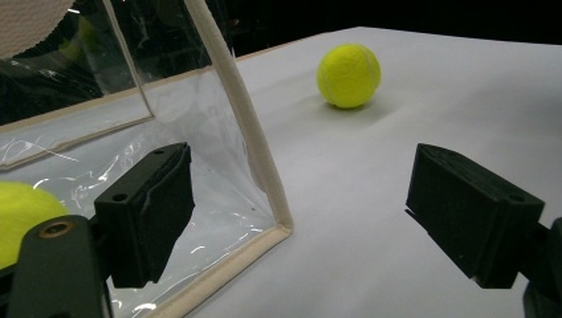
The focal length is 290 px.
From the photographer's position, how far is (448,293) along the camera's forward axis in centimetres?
14.5

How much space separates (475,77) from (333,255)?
35.1 cm

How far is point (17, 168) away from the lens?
0.269 m

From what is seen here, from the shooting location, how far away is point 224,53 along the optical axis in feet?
0.409

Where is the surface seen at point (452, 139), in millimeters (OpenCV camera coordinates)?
(156, -18, 261)

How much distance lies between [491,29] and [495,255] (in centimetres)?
90.9

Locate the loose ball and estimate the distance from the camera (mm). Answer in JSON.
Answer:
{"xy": [349, 74], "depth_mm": 286}

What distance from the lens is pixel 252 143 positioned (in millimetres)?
151

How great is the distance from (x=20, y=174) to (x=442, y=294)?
0.346 meters

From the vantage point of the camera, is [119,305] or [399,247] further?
[399,247]

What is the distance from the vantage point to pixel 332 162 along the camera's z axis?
24.5cm

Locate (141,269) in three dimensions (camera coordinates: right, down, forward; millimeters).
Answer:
(-32, 25, 65)

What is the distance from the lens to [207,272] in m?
0.159

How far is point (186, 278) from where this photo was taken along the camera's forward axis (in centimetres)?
16.2

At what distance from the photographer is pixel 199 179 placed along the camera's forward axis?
0.237 metres

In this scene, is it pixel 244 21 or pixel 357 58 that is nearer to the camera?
pixel 357 58

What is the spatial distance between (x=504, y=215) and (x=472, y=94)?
1.081ft
